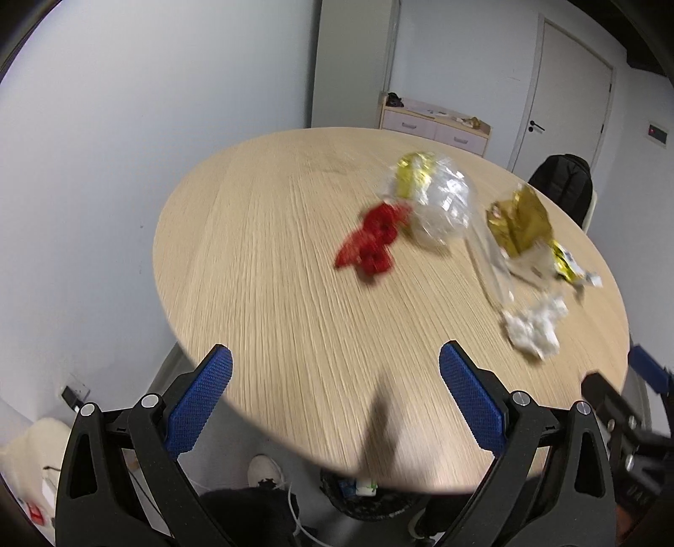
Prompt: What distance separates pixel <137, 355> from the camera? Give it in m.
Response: roughly 0.628 m

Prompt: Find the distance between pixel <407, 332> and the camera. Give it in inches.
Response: roughly 7.0 in

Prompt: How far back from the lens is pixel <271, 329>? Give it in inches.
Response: roughly 6.8 in

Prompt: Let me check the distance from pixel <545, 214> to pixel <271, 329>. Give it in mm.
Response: roughly 316 mm

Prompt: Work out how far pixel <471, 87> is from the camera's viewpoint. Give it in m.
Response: roughly 1.487 m

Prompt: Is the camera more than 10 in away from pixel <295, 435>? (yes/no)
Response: no

